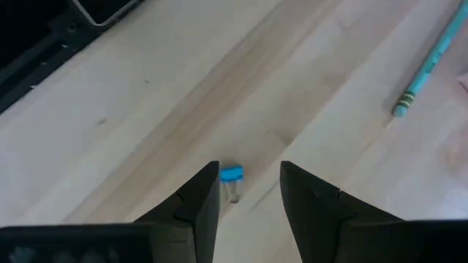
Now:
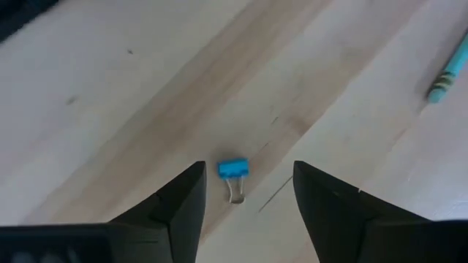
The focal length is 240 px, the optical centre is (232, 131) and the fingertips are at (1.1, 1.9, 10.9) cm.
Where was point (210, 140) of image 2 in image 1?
[212, 151]
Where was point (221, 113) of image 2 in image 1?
[221, 129]
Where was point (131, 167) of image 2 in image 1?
[149, 174]
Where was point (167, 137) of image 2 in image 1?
[177, 149]
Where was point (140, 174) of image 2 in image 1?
[156, 180]
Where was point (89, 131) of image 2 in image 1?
[115, 145]
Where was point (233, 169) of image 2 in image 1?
[231, 175]
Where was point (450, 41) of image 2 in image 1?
[412, 64]
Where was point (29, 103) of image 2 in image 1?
[68, 124]
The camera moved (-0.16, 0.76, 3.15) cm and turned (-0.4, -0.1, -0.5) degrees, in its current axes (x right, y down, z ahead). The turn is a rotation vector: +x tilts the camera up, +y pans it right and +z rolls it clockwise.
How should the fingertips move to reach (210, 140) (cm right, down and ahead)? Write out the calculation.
Same point in image 1: (212, 151)
Lens distortion: small
With the camera's turn undone = (212, 151) rotated by (0.4, 0.1, 0.5) degrees = (212, 149)
Disparity in y = 149 - 140 = 9 px, too small to triangulate
Depth by eye ≈ 13.4 cm
Right of the camera = (x - centre x) * depth / focal length = (210 - 232) * 13.4 / 240 = -1.2 cm
Down from the camera = (y - centre y) * depth / focal length = (140 - 131) * 13.4 / 240 = 0.5 cm
Offset = (right, down, depth) - fingertips = (-1.2, 0.5, 13.4) - (1.1, 1.9, 10.9) = (-2.3, -1.4, 2.5) cm
If I closed now, would that point be between the fingertips? no
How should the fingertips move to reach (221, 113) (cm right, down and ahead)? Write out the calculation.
Same point in image 1: (221, 129)
Lens distortion: small
With the camera's turn undone = (221, 129) rotated by (0.4, 0.1, 0.5) degrees = (221, 127)
Disparity in y = 127 - 113 = 14 px
Pixels from centre = 127 - 131 = -4 px
Depth = (focal length * move down - pixels from centre * move ahead) / disparity = (240 * 0.76 - (-4) * 3.15) / 14 = (182.4 - (-12.6)) / 14 = 195 / 14 = 13.9 cm
Right of the camera = (x - centre x) * depth / focal length = (221 - 232) * 13.9 / 240 = -0.6 cm
Down from the camera = (y - centre y) * depth / focal length = (113 - 131) * 13.9 / 240 = -1.0 cm
Offset = (right, down, depth) - fingertips = (-0.6, -1.0, 13.9) - (1.1, 1.9, 10.9) = (-1.7, -2.9, 3.0) cm
If I closed now, would that point be between the fingertips? no
